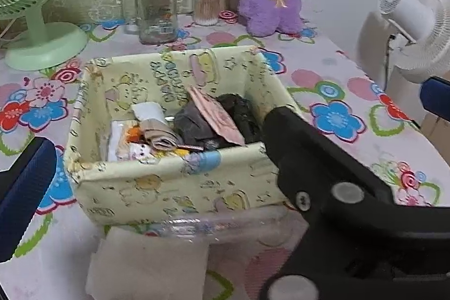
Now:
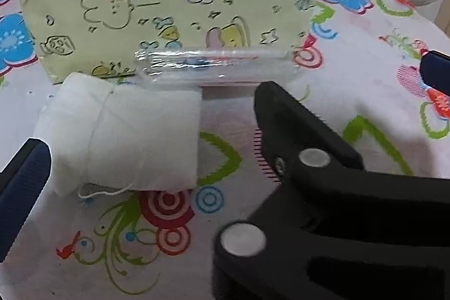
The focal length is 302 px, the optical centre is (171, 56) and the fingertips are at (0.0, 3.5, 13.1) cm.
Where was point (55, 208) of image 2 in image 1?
out of view
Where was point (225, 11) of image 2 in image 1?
[229, 189]
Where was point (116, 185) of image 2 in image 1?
out of view
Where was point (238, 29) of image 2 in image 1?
[238, 196]
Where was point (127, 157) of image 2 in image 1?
[157, 296]
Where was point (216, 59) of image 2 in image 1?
[220, 224]
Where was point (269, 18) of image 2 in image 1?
[263, 187]
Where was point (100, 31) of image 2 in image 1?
[134, 205]
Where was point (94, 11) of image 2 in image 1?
[129, 196]
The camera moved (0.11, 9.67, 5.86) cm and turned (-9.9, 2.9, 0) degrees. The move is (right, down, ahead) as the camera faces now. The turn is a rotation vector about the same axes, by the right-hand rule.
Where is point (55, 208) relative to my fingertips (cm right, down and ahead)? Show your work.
Match in image 1: out of view, so can't triangulate
Depth by eye ~ 13.8 cm
Right of the camera ~ -6.2 cm
Down from the camera ~ 8.2 cm
From the fingertips = (right, down, depth) - fingertips = (-6.2, 8.2, 13.8) - (0.0, 3.5, 13.1) = (-6.2, 4.7, 0.7) cm
Would the fingertips close on that exact spot? no
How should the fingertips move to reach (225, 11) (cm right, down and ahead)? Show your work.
Match in image 1: (229, 189)
Lens distortion: too large to triangulate
Depth by eye ~ 18.6 cm
Right of the camera = (x - centre x) * depth / focal length = (225 - 171) * 18.6 / 302 = 3.3 cm
Down from the camera = (y - centre y) * depth / focal length = (11 - 56) * 18.6 / 302 = -2.8 cm
From the fingertips = (right, down, depth) - fingertips = (3.3, -2.8, 18.6) - (0.0, 3.5, 13.1) = (3.3, -6.3, 5.5) cm
Would the fingertips close on that exact spot? no
